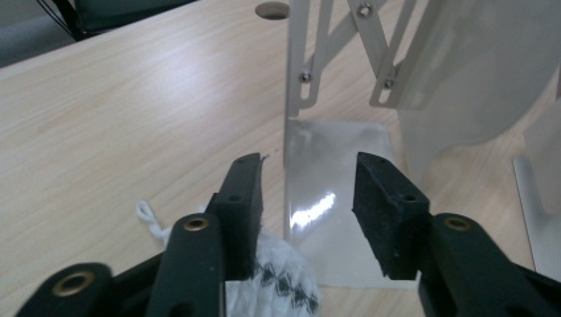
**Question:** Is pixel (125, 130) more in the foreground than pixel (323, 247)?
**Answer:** No.

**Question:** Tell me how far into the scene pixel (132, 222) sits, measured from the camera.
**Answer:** 7.7 inches.

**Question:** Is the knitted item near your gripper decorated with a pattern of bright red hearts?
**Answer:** No, its pattern is dark grey.

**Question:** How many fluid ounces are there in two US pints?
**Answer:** Two US pints equal 32 US fluid ounces.

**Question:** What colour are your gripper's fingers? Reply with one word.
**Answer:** Black

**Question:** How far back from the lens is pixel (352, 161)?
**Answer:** 9.0 inches.

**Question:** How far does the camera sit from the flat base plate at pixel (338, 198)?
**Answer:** 8.2 inches.

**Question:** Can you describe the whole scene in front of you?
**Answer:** My gripper is above a table with a light wood-grain top, and a pale knitted item with a loop lies partly hidden behind one finger. Ahead is a light-coloured metal stand with a flat base and slotted bars joined by screws. A round hole is visible in the tabletop farther back.

